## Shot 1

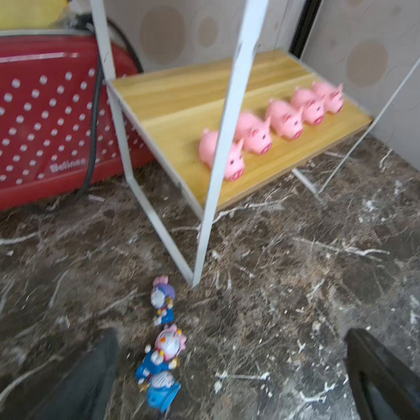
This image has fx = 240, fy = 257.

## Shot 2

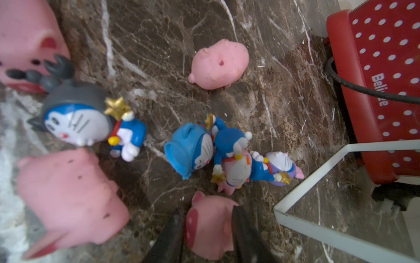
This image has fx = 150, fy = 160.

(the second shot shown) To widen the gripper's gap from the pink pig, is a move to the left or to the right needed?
right

